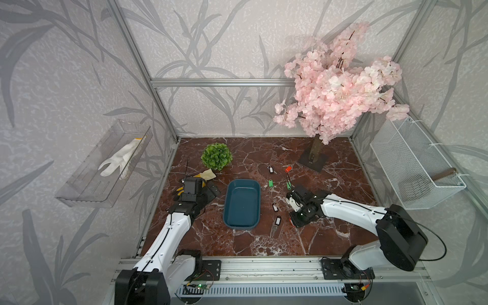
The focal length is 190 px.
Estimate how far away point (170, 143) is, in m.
1.229
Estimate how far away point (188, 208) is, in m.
0.584
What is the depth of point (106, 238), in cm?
71.1
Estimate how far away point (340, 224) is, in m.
0.875
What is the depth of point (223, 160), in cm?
97.4
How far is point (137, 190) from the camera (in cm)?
89.9
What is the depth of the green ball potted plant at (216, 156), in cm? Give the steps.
Endpoints: (206, 145), (227, 166)
Real size ≈ 15.1 cm
Apparent size = sqrt((227 - 206)^2 + (166 - 145)^2) = 30 px
Depth = focal length * real size / apparent size = 190 * 15.1 / 30 = 95.6 cm
